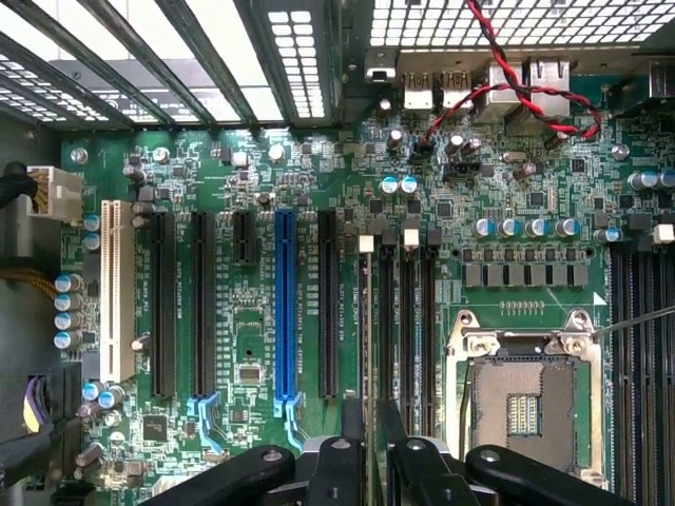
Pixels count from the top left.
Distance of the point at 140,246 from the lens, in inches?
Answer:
8.1 in or so.
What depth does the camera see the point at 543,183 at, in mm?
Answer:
The point at 543,183 sits about 205 mm away.
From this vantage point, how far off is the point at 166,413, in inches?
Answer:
Close to 8.1 in.
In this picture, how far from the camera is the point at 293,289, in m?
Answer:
Roughly 0.201 m.
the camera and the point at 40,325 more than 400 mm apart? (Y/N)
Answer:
N.
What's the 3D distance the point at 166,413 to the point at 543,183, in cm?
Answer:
My estimate is 22.0 cm.
